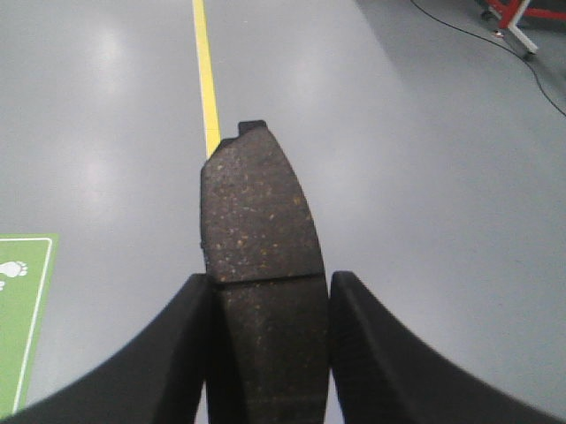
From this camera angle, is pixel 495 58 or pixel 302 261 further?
pixel 495 58

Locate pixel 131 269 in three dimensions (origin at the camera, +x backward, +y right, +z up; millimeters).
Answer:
(-1225, -390, -217)

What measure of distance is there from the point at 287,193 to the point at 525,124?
7.607ft

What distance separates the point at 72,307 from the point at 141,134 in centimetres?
69.9

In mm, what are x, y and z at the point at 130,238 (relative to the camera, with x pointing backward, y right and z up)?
(-1296, -416, -135)

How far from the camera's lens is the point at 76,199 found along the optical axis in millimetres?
1367

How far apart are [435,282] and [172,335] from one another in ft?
4.622

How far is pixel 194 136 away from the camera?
163.9 centimetres

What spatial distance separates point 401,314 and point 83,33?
1.814 metres

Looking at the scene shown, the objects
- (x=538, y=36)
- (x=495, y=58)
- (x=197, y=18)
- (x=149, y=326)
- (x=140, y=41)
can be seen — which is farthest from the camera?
(x=538, y=36)

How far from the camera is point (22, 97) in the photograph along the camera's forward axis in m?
1.663

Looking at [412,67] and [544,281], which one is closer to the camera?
[544,281]

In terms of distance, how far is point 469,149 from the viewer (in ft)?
6.143

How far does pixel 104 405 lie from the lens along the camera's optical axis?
2.61 inches

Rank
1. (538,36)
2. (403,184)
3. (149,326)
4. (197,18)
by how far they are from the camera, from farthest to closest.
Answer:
1. (538,36)
2. (197,18)
3. (403,184)
4. (149,326)

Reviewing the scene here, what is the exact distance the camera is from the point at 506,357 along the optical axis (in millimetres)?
1230

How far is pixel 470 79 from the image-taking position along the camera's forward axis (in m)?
2.292

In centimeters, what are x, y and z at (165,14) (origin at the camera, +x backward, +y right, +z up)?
(-224.1, -53.6, 91.3)

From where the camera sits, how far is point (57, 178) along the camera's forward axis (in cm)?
141.5

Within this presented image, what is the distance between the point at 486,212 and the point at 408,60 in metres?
1.061

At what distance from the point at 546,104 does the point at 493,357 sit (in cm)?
156.6

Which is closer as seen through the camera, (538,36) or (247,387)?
(247,387)

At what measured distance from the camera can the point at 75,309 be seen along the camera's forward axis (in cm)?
112.7
